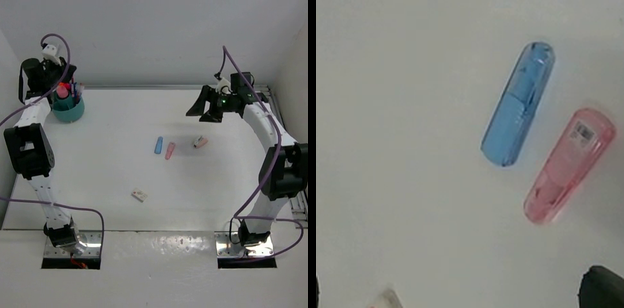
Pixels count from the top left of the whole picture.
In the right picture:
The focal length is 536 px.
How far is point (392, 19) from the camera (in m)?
0.430
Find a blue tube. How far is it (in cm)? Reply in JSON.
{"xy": [517, 123], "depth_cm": 35.1}
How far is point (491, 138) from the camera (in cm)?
36.6
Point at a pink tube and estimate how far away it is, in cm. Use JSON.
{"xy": [570, 167], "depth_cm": 32.8}
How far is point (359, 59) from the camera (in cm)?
46.8
